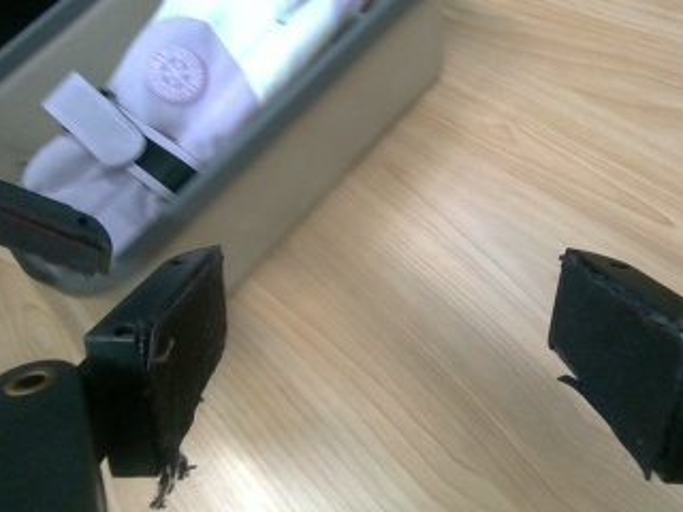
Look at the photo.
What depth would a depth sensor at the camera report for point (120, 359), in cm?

6.4

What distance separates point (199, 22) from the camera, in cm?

25.0

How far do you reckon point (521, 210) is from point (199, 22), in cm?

20.2

